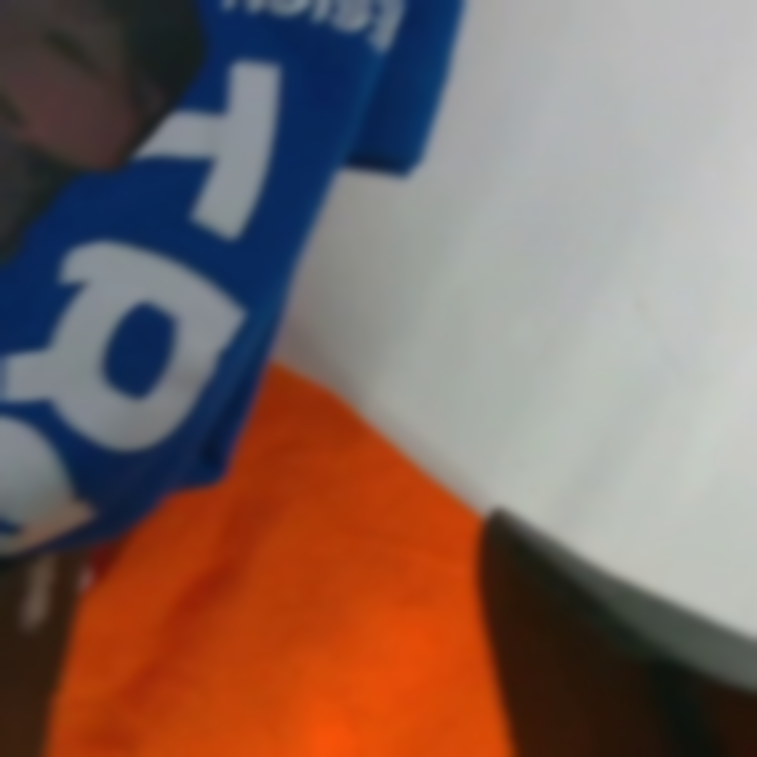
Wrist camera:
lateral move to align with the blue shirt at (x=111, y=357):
left: 0.9 in
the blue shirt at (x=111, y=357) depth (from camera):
4.5 in
